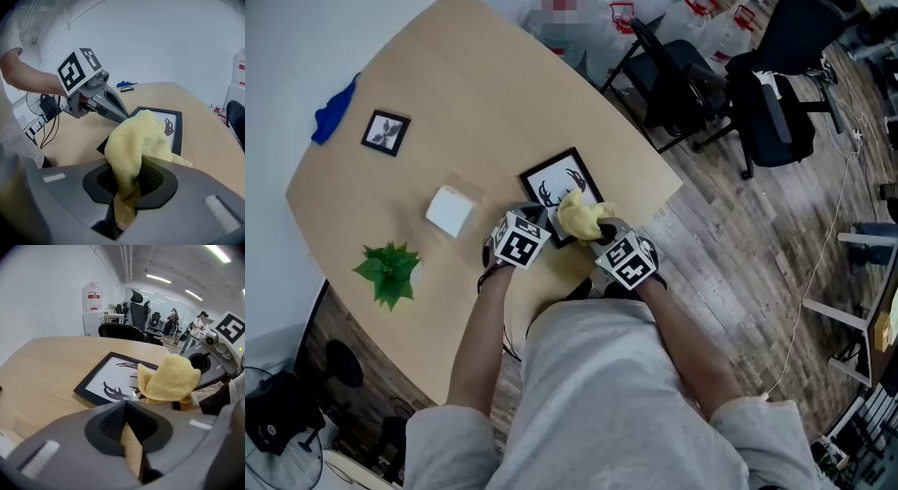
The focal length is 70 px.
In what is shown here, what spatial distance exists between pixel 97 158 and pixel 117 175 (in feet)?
0.28

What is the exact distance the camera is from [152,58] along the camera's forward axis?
0.58m

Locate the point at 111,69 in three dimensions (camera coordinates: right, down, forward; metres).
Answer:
(-0.159, -0.690, 0.822)

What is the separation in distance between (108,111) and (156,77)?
841 mm

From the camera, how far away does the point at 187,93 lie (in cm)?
30.6

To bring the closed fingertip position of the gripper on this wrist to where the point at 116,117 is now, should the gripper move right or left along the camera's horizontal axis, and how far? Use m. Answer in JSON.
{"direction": "left", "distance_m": 0.024}

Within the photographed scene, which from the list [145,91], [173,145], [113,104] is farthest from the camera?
[145,91]

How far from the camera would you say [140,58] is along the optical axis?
0.63 meters

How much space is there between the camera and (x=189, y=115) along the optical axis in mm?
165

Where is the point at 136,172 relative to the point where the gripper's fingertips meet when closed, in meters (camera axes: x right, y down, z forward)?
(0.008, 0.013, -0.029)

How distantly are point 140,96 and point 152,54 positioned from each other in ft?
2.08

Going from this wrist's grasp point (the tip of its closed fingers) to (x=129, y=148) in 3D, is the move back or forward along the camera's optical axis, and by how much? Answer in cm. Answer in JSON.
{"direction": "back", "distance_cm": 3.0}

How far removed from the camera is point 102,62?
0.80m

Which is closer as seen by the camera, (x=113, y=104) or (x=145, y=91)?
(x=113, y=104)

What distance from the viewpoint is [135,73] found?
2.479 feet

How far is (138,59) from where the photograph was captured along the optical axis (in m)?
0.65

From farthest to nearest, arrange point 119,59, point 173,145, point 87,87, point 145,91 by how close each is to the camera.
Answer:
1. point 119,59
2. point 145,91
3. point 87,87
4. point 173,145

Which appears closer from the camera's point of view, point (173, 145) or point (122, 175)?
point (122, 175)

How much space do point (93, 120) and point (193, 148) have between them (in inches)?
12.77

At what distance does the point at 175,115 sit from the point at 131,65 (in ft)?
2.79

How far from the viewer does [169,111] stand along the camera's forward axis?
0.628 ft

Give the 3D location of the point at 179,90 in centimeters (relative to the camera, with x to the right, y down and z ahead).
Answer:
(36.9, -21.1, 35.8)

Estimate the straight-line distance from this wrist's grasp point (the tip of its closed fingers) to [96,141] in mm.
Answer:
110

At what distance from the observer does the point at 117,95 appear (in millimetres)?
201

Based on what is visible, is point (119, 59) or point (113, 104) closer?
point (113, 104)

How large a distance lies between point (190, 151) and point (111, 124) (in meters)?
0.22

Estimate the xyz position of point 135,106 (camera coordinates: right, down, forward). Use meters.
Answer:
(0.054, -0.071, 0.301)
